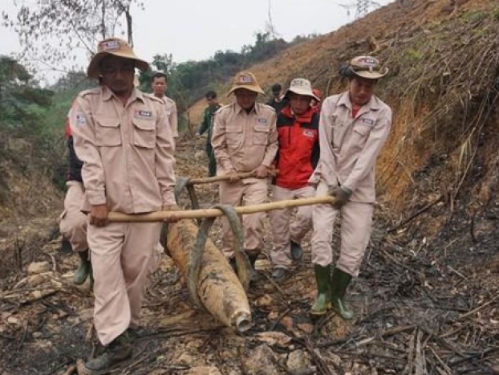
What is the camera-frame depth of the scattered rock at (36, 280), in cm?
465.8
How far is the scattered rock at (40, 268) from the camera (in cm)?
508.6
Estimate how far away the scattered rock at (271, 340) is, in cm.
359.6
